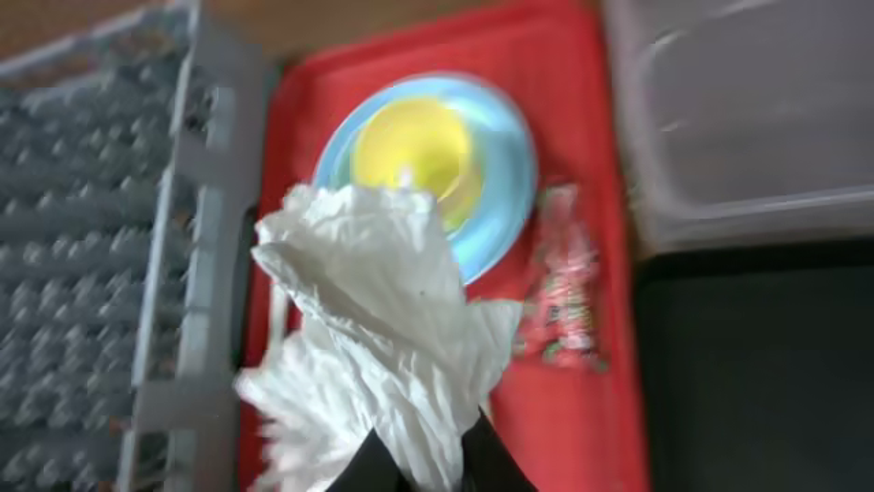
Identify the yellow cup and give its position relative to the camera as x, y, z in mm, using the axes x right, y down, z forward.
(-10, -57, 276)
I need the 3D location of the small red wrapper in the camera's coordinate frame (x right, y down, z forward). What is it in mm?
(90, 30, 296)
